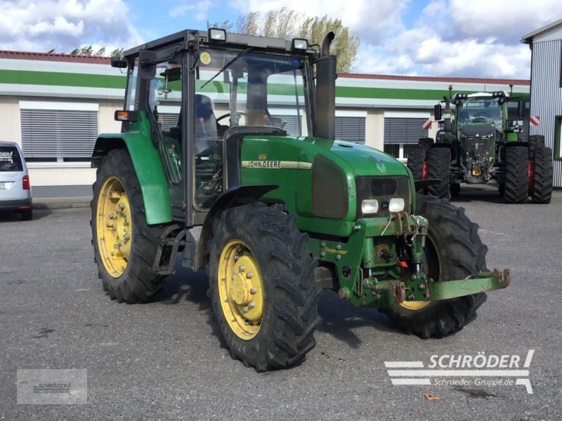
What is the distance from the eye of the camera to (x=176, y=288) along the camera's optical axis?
7184 mm

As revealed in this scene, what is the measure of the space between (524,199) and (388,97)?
25.9 ft

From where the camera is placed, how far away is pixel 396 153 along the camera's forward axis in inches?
952

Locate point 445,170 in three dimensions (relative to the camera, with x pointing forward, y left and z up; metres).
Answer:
(16.16, -4.17, 1.02)

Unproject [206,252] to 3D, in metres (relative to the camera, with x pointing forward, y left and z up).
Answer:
(5.40, 0.63, -0.36)

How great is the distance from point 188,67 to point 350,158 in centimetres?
176

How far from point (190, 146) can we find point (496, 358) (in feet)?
10.0

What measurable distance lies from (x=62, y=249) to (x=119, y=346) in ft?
16.8

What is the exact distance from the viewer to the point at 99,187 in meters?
6.93

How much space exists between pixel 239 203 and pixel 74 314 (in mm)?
2173

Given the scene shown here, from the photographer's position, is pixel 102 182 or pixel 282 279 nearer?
pixel 282 279

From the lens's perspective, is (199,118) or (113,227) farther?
(113,227)

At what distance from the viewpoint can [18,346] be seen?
5148 mm

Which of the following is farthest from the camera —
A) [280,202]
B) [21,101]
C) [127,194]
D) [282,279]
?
[21,101]

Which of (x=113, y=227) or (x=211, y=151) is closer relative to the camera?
(x=211, y=151)

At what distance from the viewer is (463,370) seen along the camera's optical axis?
463cm

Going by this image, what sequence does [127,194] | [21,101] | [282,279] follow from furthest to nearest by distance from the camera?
[21,101] > [127,194] > [282,279]

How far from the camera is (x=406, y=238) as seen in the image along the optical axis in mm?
4773

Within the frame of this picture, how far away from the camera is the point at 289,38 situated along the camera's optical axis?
20.0 feet

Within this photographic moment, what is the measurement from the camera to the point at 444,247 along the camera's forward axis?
5043 mm

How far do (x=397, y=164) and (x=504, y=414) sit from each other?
2063 millimetres

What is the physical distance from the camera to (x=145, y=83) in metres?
6.41

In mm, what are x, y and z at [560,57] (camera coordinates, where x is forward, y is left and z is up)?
(21844, -9548, 5225)
